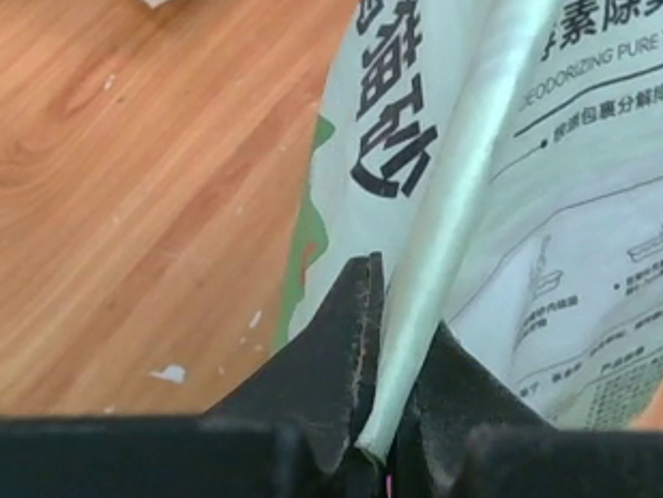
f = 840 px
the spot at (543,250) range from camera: 196 millimeters.
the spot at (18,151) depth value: 416 millimeters.
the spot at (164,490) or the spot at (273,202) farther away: The spot at (273,202).
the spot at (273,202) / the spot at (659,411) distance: 195 millimeters.
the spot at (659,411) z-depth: 350 millimeters.
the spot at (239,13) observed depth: 449 millimeters.
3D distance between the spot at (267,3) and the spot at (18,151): 150 millimeters.
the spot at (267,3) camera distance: 452 millimeters.
